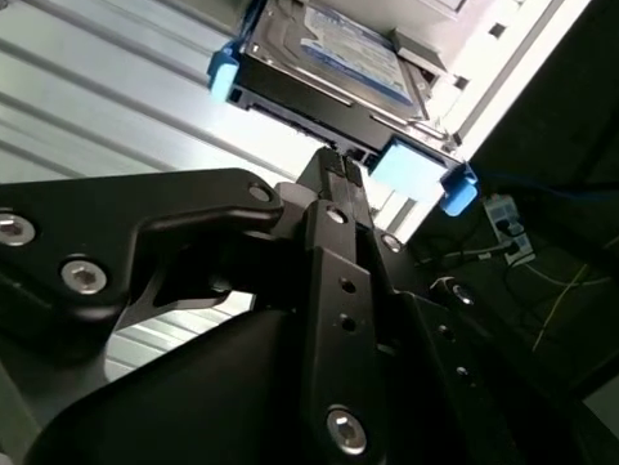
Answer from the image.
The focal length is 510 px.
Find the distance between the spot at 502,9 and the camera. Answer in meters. 0.323
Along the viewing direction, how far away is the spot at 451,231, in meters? 1.421
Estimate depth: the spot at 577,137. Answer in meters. 1.248
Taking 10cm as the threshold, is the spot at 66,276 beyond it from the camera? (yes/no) no
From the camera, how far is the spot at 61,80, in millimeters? 356
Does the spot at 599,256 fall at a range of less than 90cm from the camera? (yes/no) no
